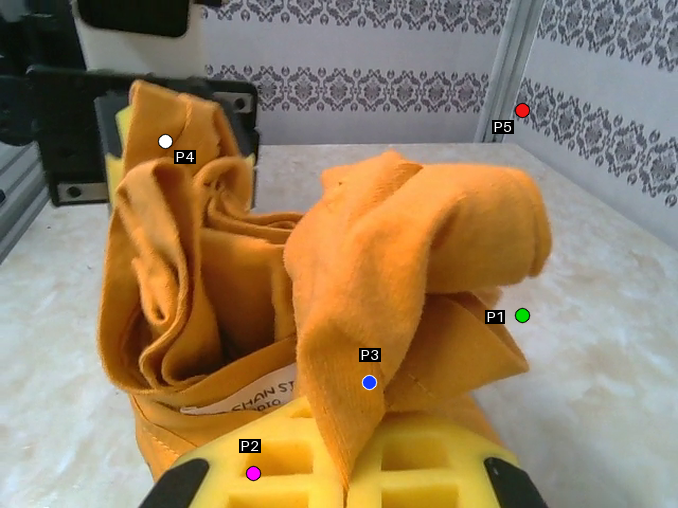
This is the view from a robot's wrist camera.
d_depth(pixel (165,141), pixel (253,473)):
55 mm.
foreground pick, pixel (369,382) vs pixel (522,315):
Pixel (369,382).
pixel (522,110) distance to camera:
726 mm.
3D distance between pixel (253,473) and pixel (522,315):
348 mm.
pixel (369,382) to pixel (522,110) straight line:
788 mm.
